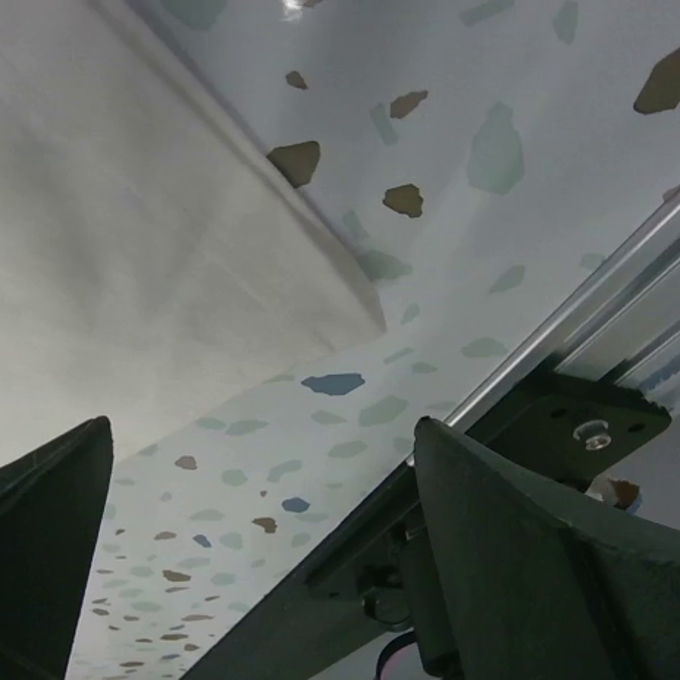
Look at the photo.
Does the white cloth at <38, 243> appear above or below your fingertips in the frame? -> The white cloth at <38, 243> appears above the fingertips in the frame.
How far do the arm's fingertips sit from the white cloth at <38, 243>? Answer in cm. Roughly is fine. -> That's about 7 cm.
